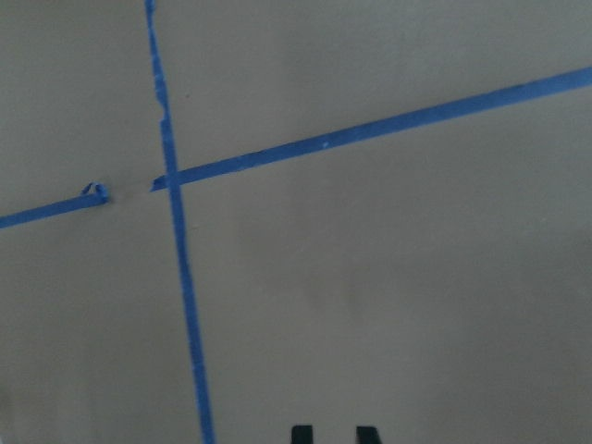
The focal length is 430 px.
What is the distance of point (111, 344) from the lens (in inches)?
12.34

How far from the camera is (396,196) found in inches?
10.19

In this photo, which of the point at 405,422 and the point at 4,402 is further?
the point at 4,402

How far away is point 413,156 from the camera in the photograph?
0.258 m

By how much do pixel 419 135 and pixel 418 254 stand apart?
72 mm

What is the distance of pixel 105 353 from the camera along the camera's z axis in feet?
1.031

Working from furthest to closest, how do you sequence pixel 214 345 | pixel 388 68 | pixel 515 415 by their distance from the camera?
pixel 214 345 > pixel 388 68 > pixel 515 415

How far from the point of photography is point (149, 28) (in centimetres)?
32.2

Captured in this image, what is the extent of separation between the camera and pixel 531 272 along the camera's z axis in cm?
23.5

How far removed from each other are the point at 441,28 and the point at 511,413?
22.5 centimetres

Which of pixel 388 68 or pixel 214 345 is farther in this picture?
pixel 214 345

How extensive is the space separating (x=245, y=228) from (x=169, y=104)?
109 mm

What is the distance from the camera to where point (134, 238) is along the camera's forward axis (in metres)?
0.313

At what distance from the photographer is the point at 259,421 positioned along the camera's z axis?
0.276m

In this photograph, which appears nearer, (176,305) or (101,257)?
(176,305)

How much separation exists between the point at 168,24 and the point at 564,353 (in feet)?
1.096

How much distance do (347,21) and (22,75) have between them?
276 millimetres

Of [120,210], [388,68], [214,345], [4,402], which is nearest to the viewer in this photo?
[388,68]

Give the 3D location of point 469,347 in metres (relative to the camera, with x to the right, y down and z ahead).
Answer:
(0.097, 0.072, 0.241)

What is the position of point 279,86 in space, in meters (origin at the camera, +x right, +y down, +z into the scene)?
(-0.012, -0.090, 0.287)

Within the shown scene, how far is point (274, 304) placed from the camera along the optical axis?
0.912ft

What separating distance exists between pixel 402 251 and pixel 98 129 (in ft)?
0.804

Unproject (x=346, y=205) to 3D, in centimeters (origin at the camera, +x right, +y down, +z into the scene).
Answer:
(3.1, -0.9, 26.8)
